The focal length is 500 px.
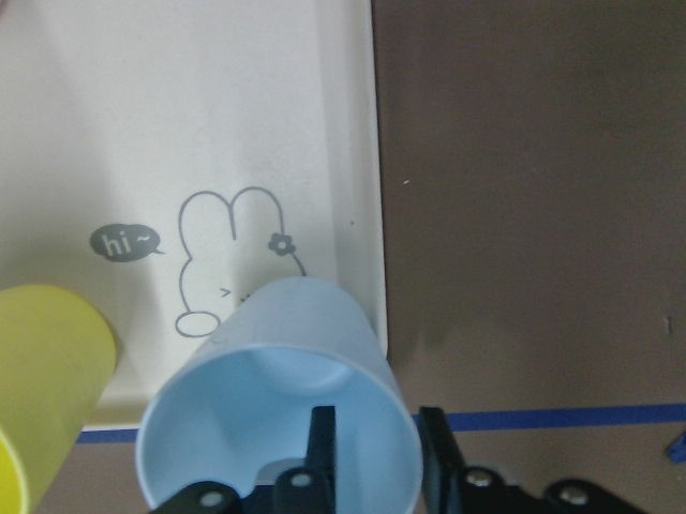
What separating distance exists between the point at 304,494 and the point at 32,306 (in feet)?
0.433

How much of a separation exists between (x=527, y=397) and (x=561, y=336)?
0.107ft

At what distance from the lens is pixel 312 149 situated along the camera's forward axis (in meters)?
0.191

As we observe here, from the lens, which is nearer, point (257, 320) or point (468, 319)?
point (257, 320)

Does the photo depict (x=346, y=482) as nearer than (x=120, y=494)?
Yes

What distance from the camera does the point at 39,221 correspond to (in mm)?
199

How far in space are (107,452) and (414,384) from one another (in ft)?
0.486

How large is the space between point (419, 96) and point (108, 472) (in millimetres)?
223

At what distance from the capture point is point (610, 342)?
217mm

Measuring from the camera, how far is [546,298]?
0.692 feet

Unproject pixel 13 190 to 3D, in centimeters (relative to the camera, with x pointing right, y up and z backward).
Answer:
(-13.1, 2.7, -19.6)

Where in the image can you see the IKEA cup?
(279,354)

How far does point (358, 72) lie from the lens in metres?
0.181

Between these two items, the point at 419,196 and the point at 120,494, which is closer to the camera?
the point at 419,196

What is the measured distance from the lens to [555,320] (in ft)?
0.702

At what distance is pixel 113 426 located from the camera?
0.222m

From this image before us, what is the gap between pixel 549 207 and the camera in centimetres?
19.9

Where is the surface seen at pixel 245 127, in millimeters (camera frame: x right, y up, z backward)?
(-38, 50, -189)
